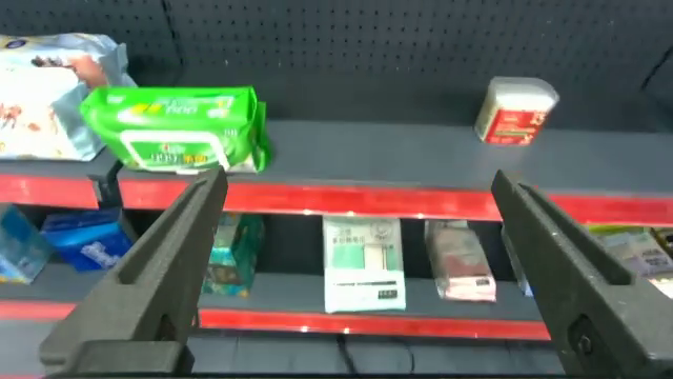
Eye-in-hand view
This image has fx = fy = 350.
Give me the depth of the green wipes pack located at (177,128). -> About 15.6 inches.
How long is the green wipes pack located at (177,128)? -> About 8.0 inches.
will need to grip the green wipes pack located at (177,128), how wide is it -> About 4.1 inches.
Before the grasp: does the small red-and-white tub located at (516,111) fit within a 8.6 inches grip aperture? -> Yes.
